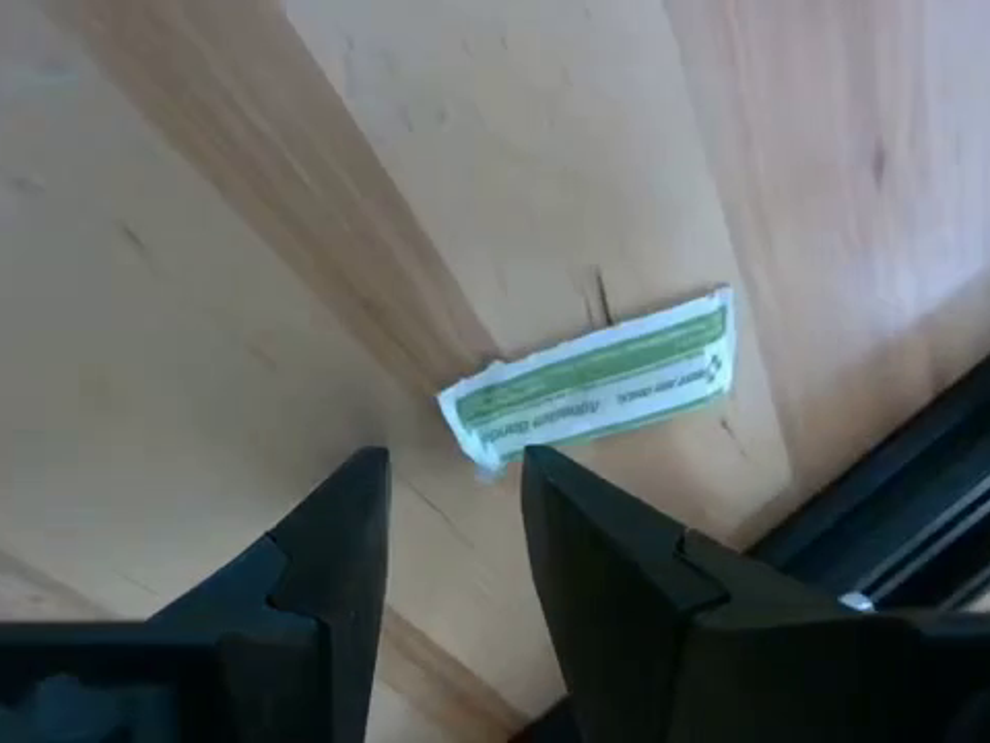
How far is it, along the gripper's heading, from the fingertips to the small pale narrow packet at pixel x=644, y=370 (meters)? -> 0.015 m
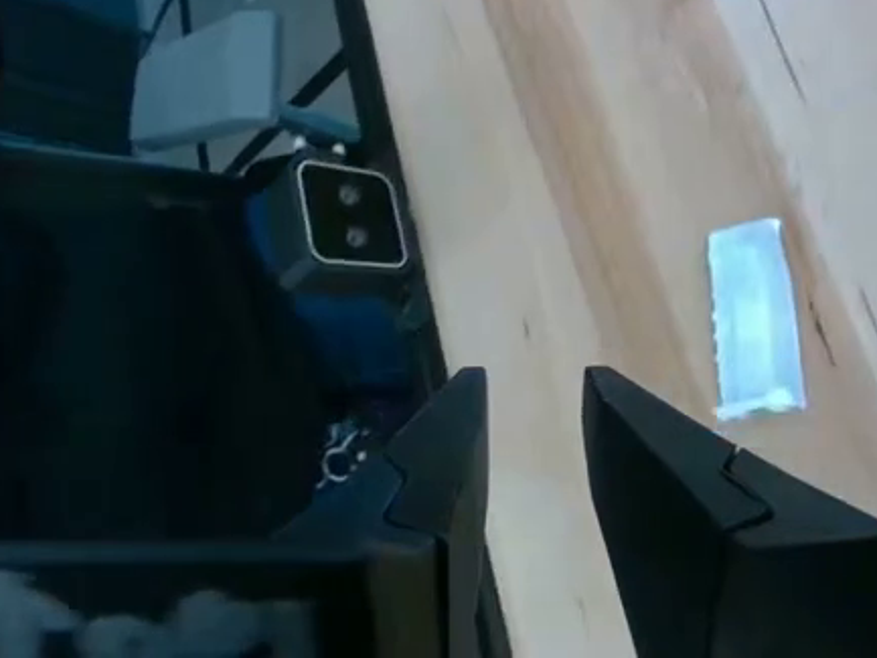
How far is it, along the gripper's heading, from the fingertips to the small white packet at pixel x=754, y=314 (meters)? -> 0.072 m
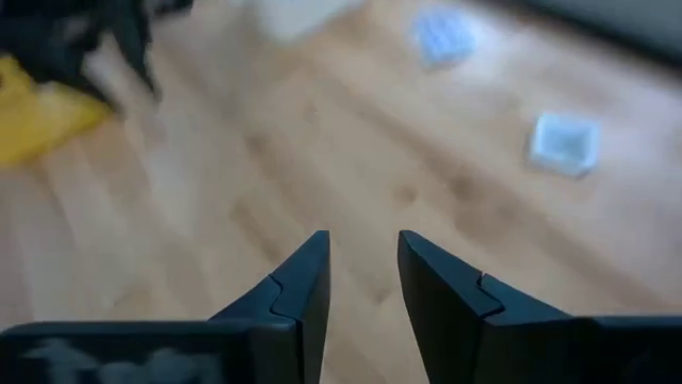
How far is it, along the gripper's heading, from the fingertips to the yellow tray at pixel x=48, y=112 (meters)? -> 0.280 m
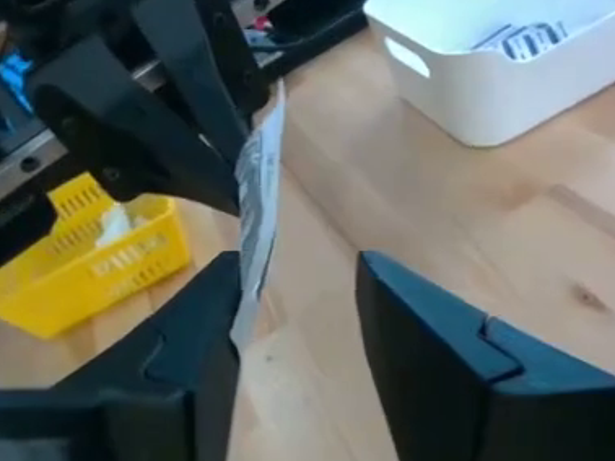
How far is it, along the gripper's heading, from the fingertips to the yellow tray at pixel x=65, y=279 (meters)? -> 0.217 m
